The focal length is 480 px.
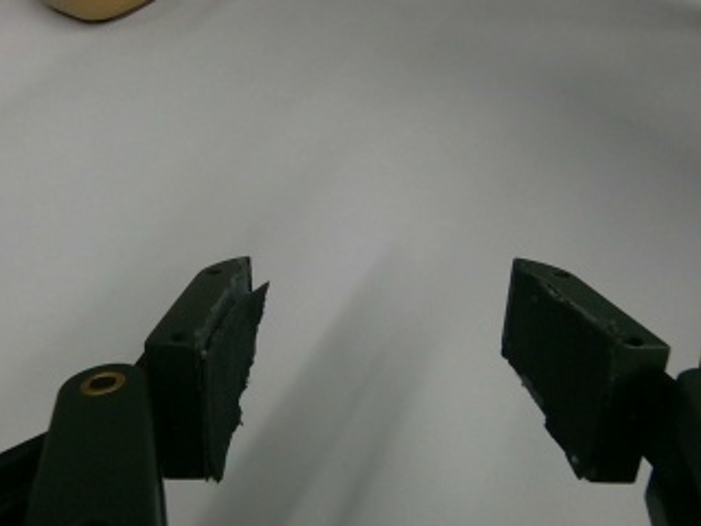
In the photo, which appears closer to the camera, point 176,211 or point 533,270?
point 533,270

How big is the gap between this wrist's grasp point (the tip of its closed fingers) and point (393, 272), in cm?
8.5

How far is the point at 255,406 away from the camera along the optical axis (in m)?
0.17

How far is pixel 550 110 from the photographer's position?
0.838 ft

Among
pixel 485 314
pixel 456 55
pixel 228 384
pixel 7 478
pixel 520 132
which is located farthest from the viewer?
pixel 456 55

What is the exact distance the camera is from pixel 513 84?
0.854 feet

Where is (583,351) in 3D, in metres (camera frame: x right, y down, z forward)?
(0.038, 0.015, 0.078)

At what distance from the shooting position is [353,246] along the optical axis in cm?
20.1

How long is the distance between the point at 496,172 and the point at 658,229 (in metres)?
0.08

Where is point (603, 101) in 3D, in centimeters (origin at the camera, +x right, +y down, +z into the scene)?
(14.0, -8.9, 26.4)

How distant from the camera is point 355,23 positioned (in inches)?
10.49

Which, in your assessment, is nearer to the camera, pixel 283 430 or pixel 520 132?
pixel 283 430

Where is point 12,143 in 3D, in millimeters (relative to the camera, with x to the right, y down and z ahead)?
(-147, -52, 201)

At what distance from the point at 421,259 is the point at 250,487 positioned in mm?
109

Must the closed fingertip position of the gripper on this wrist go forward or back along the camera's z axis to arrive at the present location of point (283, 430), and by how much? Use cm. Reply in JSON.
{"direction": "forward", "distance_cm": 5.0}

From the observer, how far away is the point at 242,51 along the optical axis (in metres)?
0.24

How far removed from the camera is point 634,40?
29.3cm

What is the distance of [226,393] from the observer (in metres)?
0.08

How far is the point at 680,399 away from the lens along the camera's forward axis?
6.6cm

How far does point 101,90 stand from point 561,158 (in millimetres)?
226

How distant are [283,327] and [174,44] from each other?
0.533ft

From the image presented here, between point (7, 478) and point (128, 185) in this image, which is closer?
point (7, 478)

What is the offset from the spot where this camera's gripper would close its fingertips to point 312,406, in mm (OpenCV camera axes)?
(-21, 43, 55)

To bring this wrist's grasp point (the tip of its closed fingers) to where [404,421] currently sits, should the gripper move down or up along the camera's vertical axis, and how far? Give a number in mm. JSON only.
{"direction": "down", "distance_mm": 49}

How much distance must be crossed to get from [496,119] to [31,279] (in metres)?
0.22

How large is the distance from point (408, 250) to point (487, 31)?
0.16 meters

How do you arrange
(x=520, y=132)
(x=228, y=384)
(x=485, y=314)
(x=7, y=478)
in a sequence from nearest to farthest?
1. (x=7, y=478)
2. (x=228, y=384)
3. (x=485, y=314)
4. (x=520, y=132)
